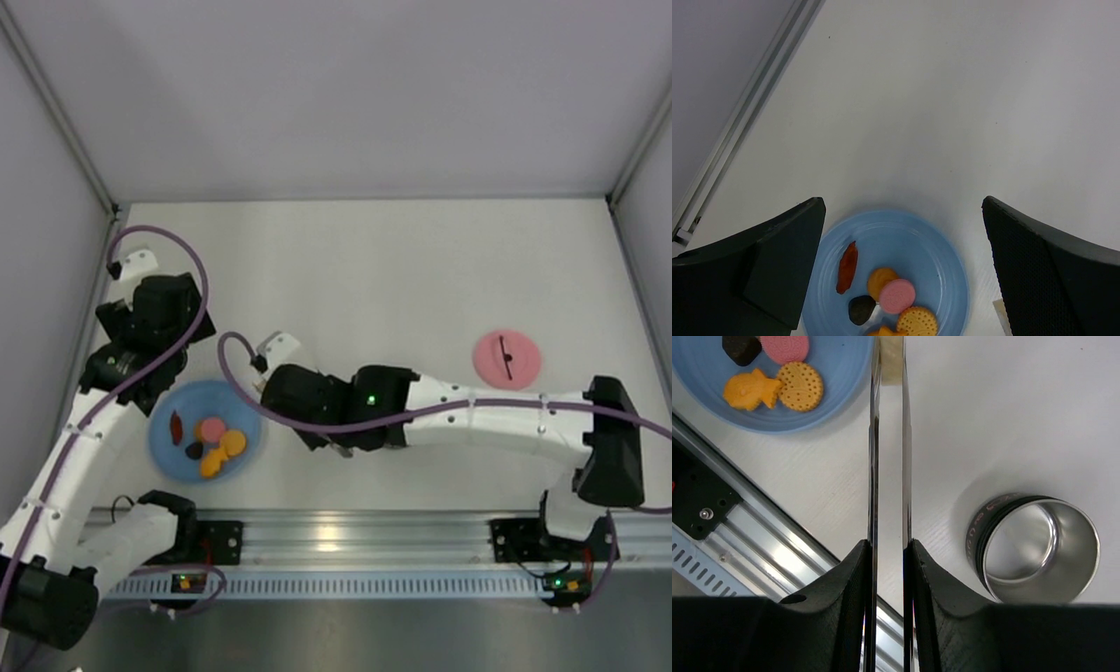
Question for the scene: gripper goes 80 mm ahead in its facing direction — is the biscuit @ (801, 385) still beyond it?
yes

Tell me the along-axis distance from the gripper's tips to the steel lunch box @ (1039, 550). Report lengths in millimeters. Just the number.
85

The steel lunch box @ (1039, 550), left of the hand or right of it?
right

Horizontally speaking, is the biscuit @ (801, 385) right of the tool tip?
no

